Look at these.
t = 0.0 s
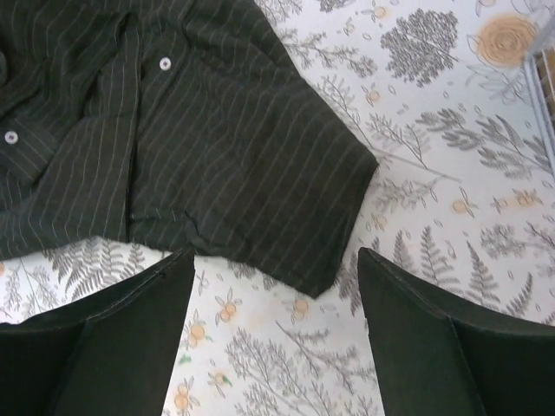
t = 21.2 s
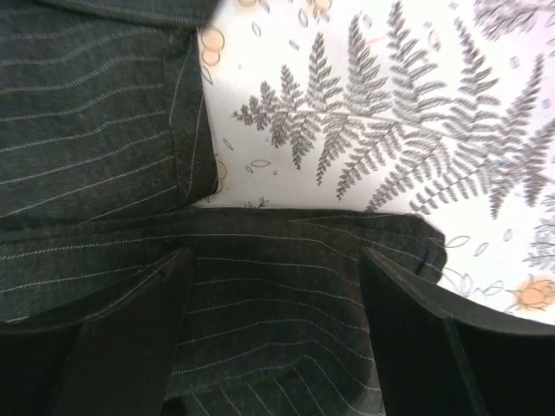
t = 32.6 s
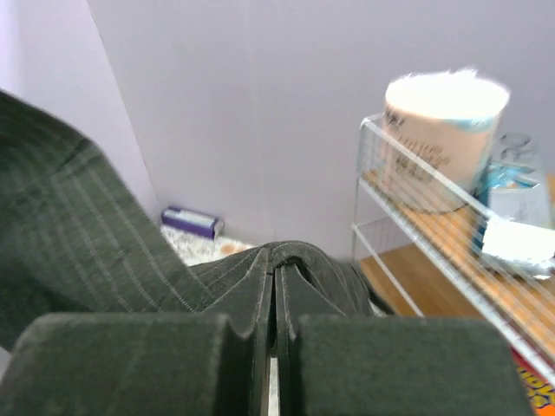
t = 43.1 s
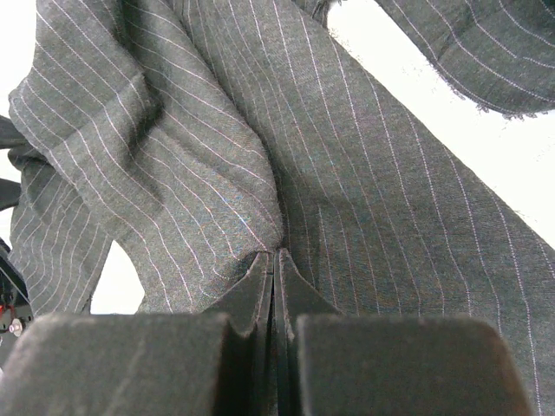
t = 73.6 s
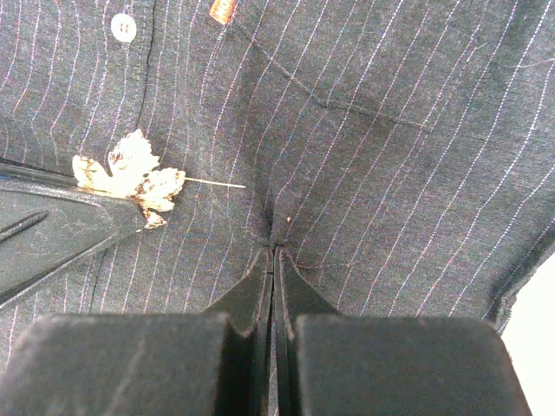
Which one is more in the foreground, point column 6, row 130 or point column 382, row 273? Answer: point column 382, row 273
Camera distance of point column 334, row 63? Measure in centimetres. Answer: 13.3 centimetres
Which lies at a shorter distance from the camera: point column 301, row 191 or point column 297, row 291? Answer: point column 297, row 291
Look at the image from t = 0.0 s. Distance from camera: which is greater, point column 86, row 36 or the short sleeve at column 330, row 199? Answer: point column 86, row 36
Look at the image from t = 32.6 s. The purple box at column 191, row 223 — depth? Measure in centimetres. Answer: 97.5 centimetres
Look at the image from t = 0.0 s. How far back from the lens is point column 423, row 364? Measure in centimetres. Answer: 8.3 centimetres
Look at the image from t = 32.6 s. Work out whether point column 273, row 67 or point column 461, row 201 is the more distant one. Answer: point column 273, row 67
